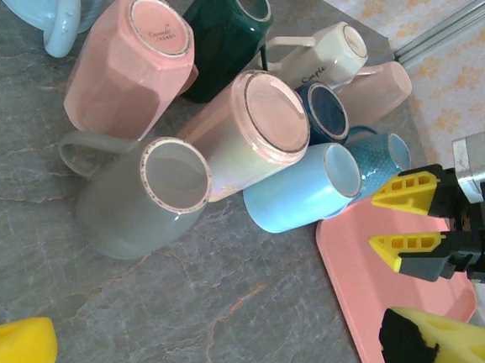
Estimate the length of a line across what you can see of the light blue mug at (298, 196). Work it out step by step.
True size ≈ 12.1 cm
Edge pixels: (257, 224), (354, 160)
Size in pixels = √((354 - 257)² + (224 - 160)²) = 116 px
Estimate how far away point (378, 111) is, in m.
0.498
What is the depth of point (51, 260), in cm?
25.1
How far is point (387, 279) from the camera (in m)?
0.490
